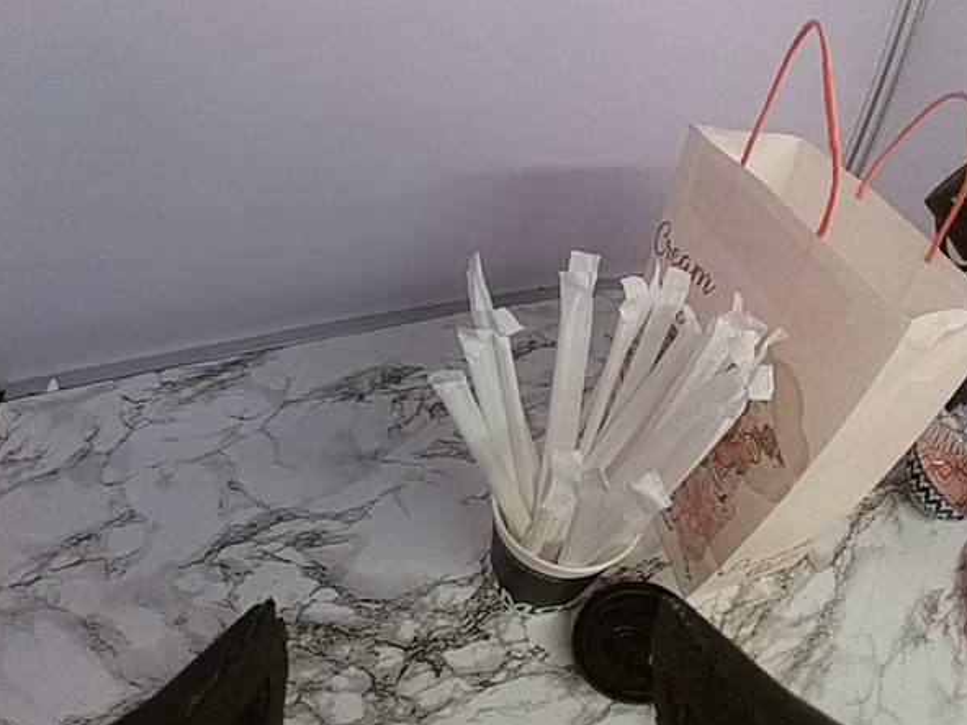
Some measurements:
The approach depth from the fingertips to the cup near <535, 586> is about 0.15 metres.
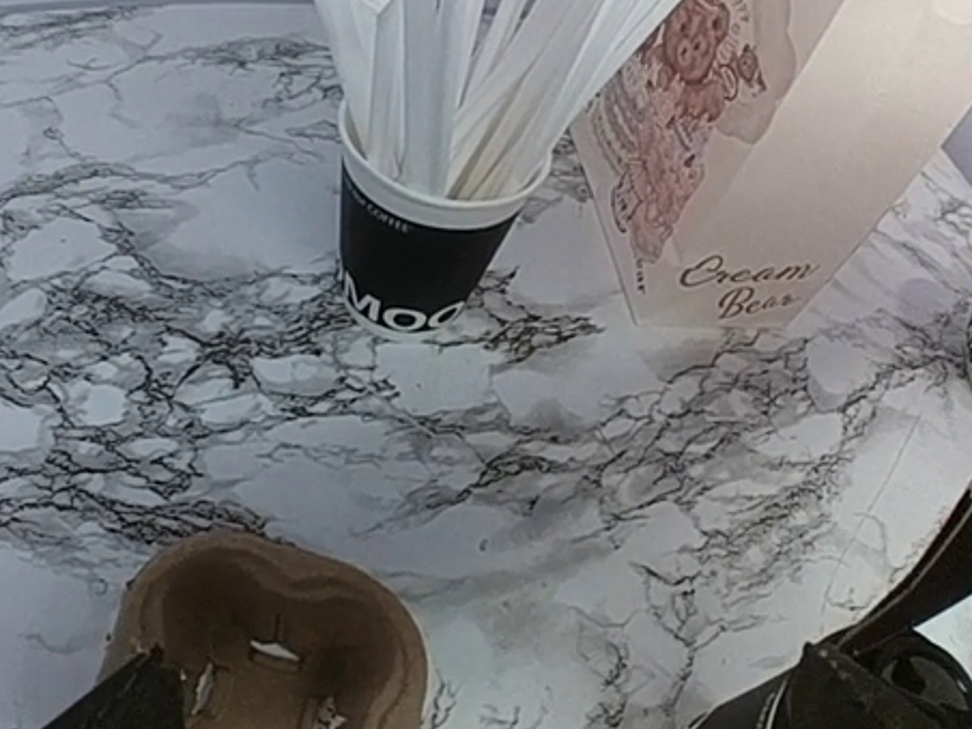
The approach depth from the fingertips to the cup near <418, 250> is about 0.21 metres.
